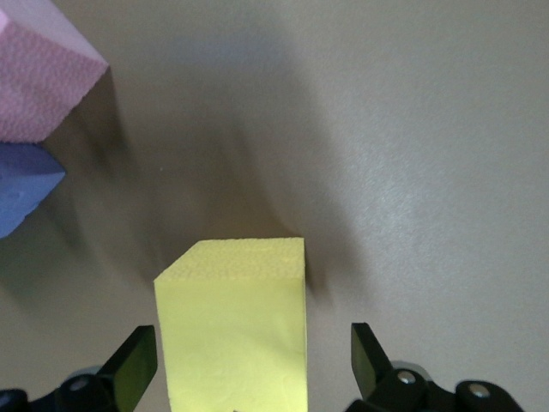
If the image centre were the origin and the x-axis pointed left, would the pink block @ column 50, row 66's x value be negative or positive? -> Positive.
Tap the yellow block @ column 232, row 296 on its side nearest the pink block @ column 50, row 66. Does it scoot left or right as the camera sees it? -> Right.
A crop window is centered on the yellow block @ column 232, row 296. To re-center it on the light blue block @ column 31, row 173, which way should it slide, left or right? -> Left.
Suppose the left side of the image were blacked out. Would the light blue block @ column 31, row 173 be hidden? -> Yes.
